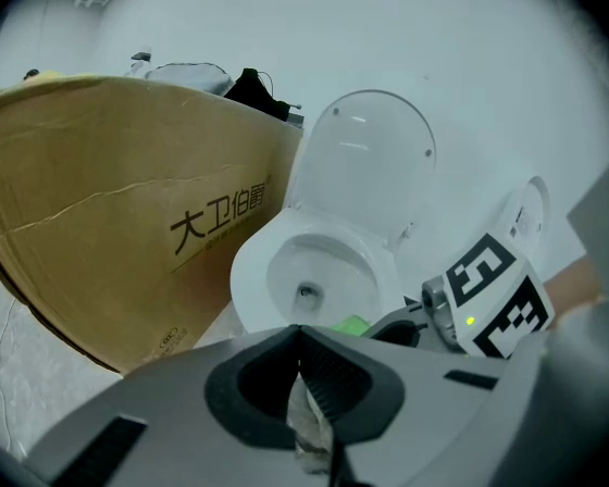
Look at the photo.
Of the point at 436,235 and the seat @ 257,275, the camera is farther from the point at 436,235.
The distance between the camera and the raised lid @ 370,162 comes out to 0.41 m.
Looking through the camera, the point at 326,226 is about 0.46 m away.
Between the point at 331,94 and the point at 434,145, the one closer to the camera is the point at 434,145.
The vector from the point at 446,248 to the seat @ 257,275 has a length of 0.91 m.
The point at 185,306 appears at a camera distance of 0.32 m.
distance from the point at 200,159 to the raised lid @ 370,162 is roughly 0.41 m
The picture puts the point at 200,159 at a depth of 0.22 m.
